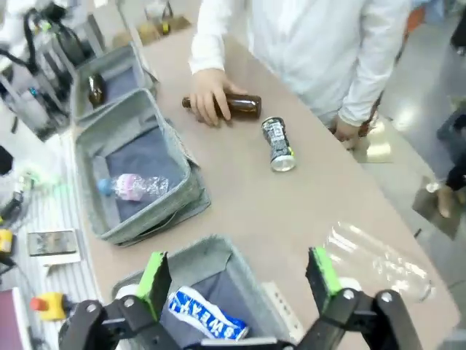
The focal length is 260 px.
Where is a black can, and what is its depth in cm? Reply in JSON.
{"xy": [282, 157], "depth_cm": 49.7}
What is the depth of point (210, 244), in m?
0.417
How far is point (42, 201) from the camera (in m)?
0.738
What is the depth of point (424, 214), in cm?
125.6
